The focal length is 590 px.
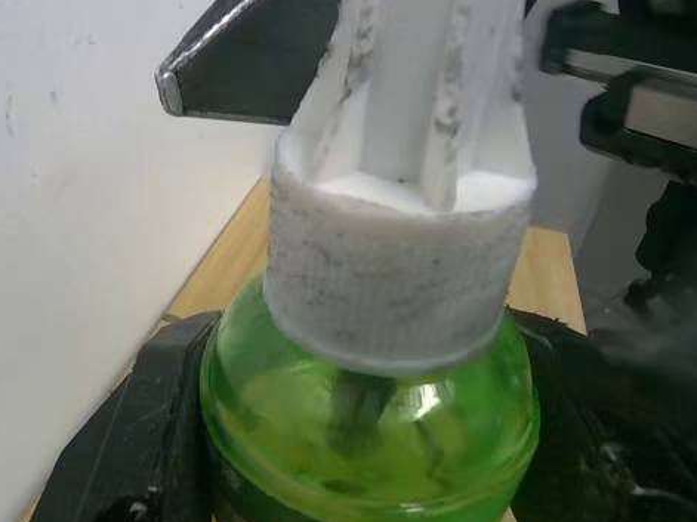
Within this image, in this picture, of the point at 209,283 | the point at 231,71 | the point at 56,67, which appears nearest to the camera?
the point at 231,71

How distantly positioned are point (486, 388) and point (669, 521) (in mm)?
21

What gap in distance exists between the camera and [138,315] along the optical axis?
37.9 centimetres

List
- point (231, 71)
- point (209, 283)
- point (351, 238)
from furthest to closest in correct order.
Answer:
point (209, 283), point (231, 71), point (351, 238)

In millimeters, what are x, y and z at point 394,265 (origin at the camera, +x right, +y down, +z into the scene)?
(4, 0, 53)

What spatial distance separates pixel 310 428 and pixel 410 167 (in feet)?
0.091

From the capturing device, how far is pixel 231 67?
73 millimetres

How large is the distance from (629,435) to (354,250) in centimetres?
3.6

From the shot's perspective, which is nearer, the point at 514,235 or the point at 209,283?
the point at 514,235

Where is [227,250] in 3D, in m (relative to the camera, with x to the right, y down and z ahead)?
(-0.100, -0.008, 0.477)

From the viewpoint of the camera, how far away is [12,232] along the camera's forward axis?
0.825ft

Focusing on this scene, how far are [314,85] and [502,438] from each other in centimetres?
4.2

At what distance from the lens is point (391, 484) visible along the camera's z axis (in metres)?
0.059

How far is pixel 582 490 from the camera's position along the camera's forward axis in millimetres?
63

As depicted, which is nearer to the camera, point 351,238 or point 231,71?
point 351,238

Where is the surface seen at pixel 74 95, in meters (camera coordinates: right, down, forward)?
(-0.133, -0.081, 0.277)

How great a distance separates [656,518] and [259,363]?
0.139 feet

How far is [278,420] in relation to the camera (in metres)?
0.060

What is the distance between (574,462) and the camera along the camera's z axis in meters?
0.065

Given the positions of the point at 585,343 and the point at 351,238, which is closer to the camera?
the point at 351,238

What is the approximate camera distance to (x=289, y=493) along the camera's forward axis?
60mm

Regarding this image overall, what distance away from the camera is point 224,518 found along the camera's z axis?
0.227 ft

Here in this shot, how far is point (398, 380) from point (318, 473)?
0.013 m
